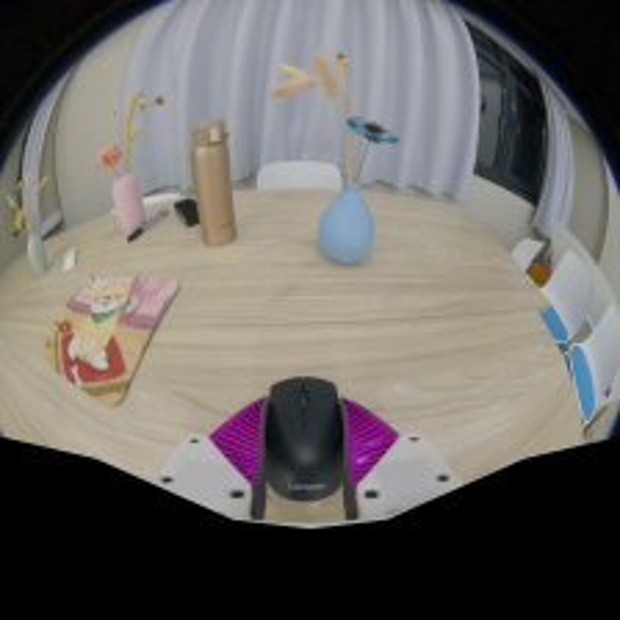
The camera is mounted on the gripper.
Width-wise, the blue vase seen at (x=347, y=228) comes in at 7 centimeters.
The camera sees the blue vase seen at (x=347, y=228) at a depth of 31 centimeters.
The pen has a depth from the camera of 44 centimeters.
